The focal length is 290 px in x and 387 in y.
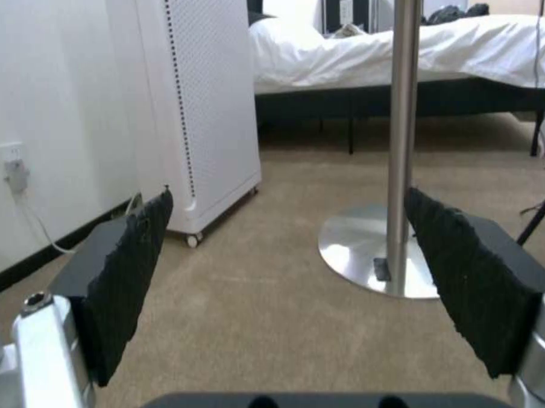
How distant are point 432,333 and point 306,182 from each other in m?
0.992

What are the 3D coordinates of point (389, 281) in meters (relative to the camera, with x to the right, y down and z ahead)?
(0.346, 0.172, 0.869)

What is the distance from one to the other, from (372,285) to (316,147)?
1.471 m

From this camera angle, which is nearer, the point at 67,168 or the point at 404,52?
the point at 404,52

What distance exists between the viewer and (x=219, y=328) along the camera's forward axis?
0.793 m

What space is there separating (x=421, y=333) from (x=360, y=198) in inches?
28.29

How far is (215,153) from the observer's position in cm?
119.5

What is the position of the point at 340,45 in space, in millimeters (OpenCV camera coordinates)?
(439, -774, 1897)

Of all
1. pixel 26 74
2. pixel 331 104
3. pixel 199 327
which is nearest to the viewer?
pixel 199 327

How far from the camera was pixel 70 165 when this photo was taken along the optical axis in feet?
4.064

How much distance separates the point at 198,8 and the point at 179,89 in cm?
24.6

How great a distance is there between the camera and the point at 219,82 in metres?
1.183

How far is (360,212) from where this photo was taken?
123.7 centimetres

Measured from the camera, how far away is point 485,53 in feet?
5.259

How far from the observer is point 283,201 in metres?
1.457

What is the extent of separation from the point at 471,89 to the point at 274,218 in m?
1.365

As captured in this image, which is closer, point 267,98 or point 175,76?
point 175,76

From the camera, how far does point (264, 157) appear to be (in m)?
2.113

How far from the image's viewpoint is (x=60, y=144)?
1200 mm

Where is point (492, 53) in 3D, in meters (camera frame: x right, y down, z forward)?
(1.188, -0.613, 1.587)

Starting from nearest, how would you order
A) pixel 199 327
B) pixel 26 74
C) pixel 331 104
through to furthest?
1. pixel 199 327
2. pixel 26 74
3. pixel 331 104

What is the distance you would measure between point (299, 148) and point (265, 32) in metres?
0.676
